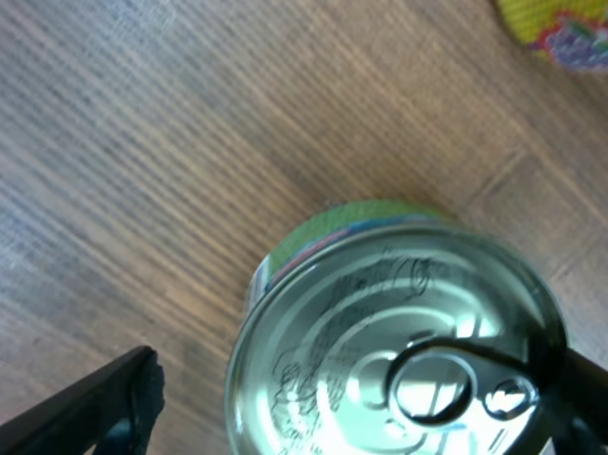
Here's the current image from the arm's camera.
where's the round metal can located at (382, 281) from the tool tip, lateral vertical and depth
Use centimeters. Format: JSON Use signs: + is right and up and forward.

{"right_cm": 0.7, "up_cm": 2.5, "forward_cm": -0.1}

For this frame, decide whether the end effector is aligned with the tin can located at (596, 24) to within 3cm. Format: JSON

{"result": false}

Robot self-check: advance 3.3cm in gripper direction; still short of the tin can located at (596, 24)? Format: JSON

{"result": false}

